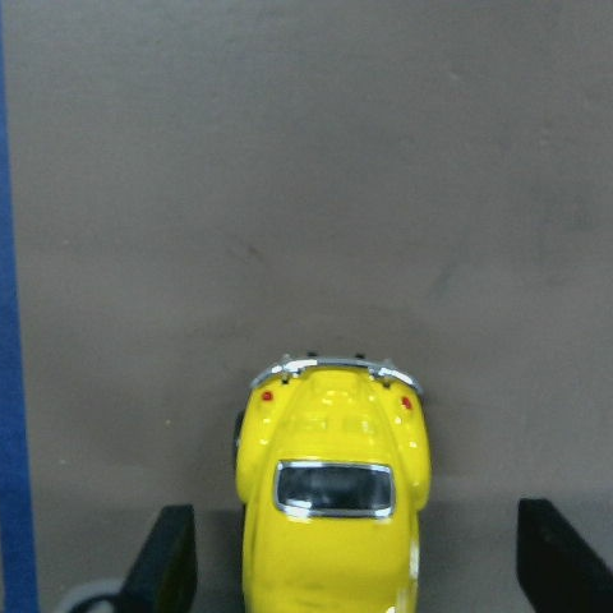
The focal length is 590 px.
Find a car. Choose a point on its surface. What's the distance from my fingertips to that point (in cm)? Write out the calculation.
Where the fingertips would meet: at (354, 524), depth ≈ 16.0 cm
Car: at (333, 460), depth ≈ 12.6 cm
Forward = object depth - fingertip depth = 12.6 - 16.0 = -3.4 cm
Right of the fingertips ≈ -0.7 cm
Down from the fingertips ≈ -2.6 cm
Straight-line distance = sqrt(forward^2 + right^2 + down^2) = sqrt((-3.4)^2 + (-0.7)^2 + (-2.6)^2) = 4.3 cm
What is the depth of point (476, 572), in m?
0.165
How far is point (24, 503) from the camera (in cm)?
16.7
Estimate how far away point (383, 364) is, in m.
0.146
